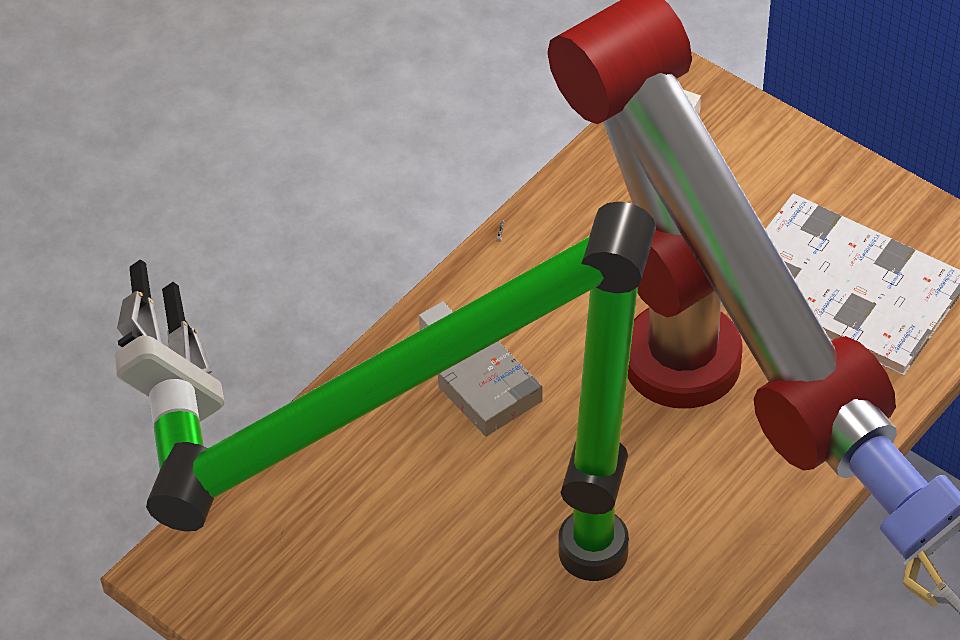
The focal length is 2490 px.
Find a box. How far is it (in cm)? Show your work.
Position in the image: (491, 388)
Edge pixels: (464, 412), (517, 361)
Apparent size = sqrt((517 - 464)^2 + (412 - 361)^2) = 74 px
Actual size: about 8.2 cm
Distance = focal length * actual size / apparent size = 2490 * 8.2 / 74 = 275.9 cm
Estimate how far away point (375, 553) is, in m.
2.548
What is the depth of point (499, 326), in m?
2.149
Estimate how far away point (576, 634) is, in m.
2.481
